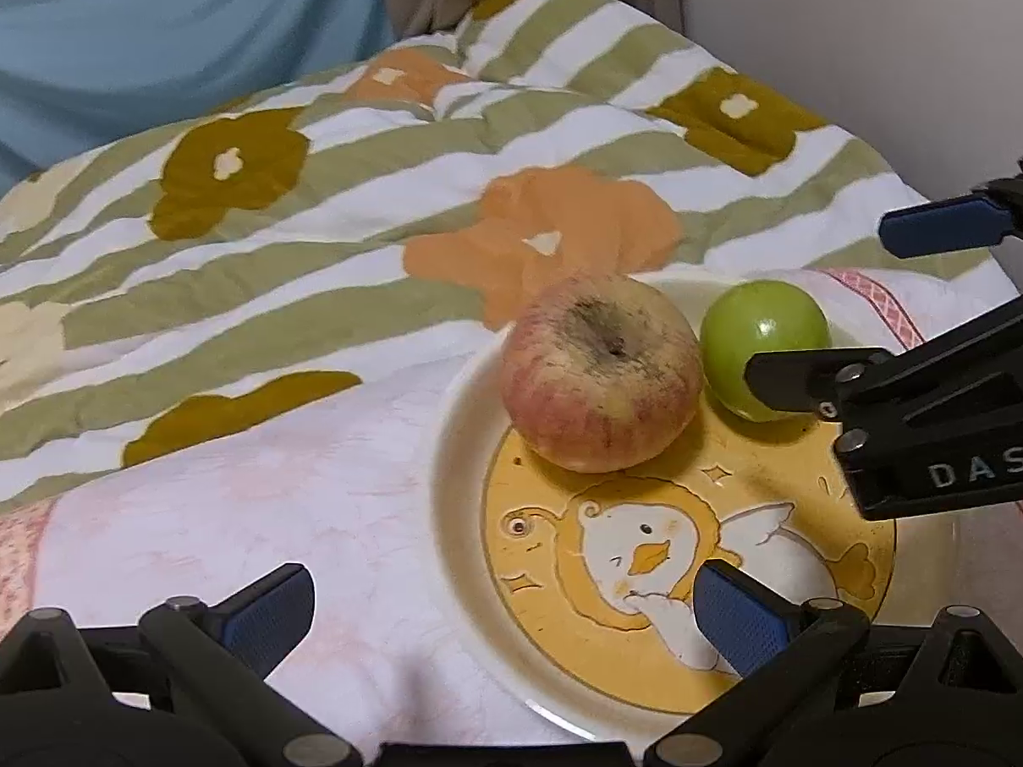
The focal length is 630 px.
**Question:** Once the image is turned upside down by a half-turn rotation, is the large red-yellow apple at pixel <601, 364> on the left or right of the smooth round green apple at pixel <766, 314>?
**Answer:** Right.

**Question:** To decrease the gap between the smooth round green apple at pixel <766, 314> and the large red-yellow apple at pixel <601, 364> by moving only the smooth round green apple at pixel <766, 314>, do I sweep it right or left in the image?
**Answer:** Left.

